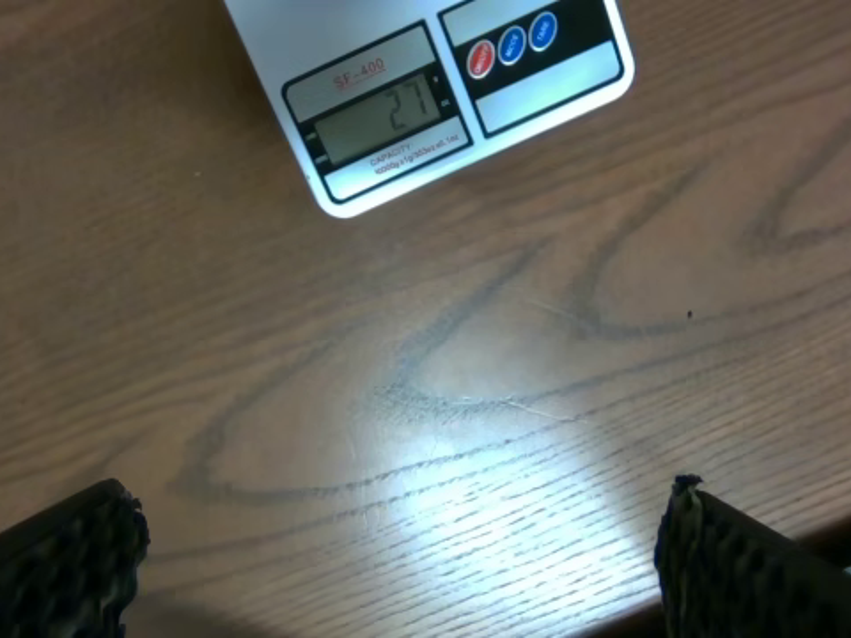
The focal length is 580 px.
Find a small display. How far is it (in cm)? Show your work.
Position in the image: (396, 112)
Opposite edges: (325, 145), (431, 95)
Apparent span = sqrt((431 - 325)^2 + (145 - 95)^2) = 117 px
Real span ≈ 5.0 cm
Distance from the camera = focal length * real span / apparent span = 580 * 5.0 / 117 = 24.8 cm
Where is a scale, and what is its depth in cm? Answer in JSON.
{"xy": [412, 82], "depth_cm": 24.5}
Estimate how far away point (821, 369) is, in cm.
28.1
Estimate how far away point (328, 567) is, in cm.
29.2
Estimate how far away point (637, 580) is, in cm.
29.3
